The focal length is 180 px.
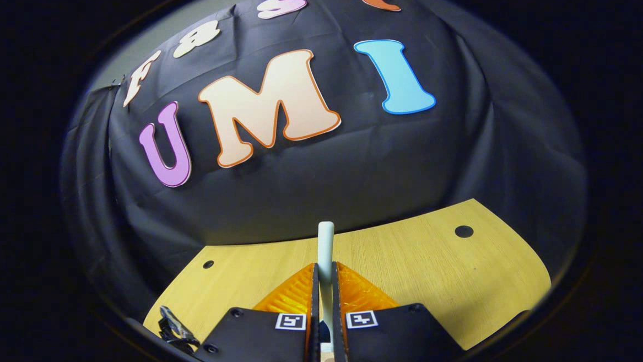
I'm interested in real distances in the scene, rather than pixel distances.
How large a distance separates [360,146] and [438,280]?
1.365 feet

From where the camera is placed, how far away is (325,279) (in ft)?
0.39

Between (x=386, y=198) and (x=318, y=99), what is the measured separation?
1.229 feet

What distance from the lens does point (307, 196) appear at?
0.51 metres

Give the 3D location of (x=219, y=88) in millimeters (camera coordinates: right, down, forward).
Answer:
(-308, -318, 397)

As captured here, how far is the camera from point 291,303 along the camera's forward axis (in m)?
0.07

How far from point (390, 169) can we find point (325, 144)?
200 mm

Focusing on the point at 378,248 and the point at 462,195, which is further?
the point at 462,195

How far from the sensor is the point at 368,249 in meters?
0.42

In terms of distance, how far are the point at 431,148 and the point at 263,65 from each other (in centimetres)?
56.8

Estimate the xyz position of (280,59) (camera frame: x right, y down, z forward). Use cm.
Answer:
(-12.0, -40.2, 38.9)

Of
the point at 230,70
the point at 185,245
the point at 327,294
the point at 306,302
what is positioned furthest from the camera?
the point at 185,245

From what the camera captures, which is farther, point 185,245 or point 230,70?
point 185,245

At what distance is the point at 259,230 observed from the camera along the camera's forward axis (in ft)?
1.84

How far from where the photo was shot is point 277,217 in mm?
540

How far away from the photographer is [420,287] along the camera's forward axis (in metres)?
0.25

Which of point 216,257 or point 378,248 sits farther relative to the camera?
point 216,257

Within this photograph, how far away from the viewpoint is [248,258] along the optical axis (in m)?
0.51

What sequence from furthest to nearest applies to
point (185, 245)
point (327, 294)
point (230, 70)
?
point (185, 245)
point (230, 70)
point (327, 294)

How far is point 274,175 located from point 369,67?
455 mm

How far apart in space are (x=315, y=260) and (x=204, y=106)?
24.19 inches

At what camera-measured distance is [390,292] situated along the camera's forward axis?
0.879 ft

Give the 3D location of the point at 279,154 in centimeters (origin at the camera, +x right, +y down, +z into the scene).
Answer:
(-11.5, -8.5, 47.3)
